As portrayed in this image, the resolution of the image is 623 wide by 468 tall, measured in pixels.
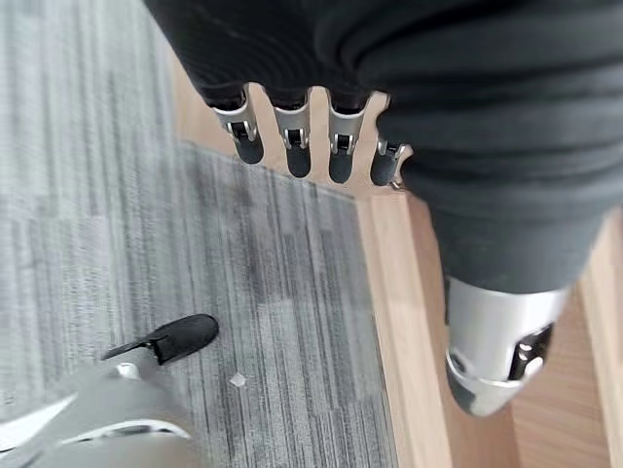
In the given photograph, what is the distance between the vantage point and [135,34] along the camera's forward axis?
0.583 metres

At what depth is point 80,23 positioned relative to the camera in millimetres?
544

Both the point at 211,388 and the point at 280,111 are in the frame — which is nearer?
the point at 280,111

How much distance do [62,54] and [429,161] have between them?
0.729 metres

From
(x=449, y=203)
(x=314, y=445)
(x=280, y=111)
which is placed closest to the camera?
(x=449, y=203)

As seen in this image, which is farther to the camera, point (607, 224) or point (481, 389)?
point (607, 224)

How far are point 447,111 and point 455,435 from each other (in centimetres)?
86.8

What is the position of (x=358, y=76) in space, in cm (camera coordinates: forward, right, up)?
(6.6, 0.9, 3.7)

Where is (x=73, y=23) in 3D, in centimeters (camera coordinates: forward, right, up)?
(53.9, -43.3, 40.2)

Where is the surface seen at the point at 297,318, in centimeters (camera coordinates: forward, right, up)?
(66.2, -4.4, -14.6)

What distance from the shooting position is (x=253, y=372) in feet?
1.991

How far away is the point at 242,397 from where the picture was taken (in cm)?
59.3

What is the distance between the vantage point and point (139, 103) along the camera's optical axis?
0.572m

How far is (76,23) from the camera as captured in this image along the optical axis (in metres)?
0.541

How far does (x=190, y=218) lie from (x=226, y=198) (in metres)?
0.081

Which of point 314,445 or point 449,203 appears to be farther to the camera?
point 314,445

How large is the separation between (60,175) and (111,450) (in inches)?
19.63

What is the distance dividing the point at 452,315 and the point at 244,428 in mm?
622

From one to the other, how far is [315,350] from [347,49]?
666 millimetres

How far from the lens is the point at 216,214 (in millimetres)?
610

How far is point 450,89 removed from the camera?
5.5 centimetres

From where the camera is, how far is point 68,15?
53.7 centimetres

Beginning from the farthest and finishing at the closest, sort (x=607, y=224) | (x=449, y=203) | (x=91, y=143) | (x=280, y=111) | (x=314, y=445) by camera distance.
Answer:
(x=314, y=445), (x=91, y=143), (x=607, y=224), (x=280, y=111), (x=449, y=203)
